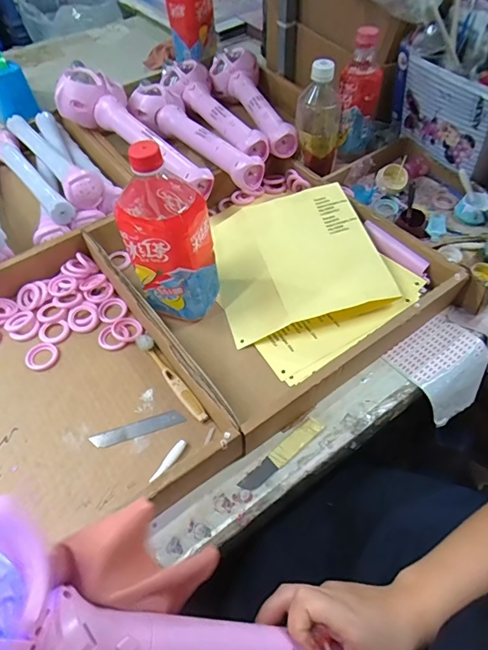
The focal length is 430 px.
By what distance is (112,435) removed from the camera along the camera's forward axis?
1.511ft

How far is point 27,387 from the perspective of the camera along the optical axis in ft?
1.639

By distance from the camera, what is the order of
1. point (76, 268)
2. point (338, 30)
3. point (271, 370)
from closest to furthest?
point (271, 370), point (76, 268), point (338, 30)

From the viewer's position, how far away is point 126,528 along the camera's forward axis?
27.0cm

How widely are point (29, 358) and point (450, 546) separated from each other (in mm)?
485

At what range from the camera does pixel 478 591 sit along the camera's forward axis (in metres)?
0.329

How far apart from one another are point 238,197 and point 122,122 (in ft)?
0.707

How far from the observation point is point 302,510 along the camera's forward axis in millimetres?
529

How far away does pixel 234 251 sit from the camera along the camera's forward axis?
583mm

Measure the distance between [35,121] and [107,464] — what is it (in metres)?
0.630

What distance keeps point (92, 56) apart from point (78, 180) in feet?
2.191

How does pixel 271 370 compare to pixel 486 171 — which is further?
pixel 486 171

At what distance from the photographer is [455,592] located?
33.4 cm

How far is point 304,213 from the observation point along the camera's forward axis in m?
0.604

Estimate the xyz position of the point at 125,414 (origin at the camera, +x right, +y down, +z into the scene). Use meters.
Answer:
(-0.131, 0.100, 0.475)

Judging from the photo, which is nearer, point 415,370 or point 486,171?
point 415,370

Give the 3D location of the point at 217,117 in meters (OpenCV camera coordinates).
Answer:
(-0.043, -0.343, 0.708)

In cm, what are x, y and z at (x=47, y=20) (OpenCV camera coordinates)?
(-73.2, -113.3, 159.7)

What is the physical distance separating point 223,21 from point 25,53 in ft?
1.584

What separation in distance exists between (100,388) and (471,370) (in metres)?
0.438

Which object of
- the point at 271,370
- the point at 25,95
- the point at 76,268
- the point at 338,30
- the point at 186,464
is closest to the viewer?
the point at 186,464

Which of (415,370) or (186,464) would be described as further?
(415,370)

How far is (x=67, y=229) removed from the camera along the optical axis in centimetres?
60.5
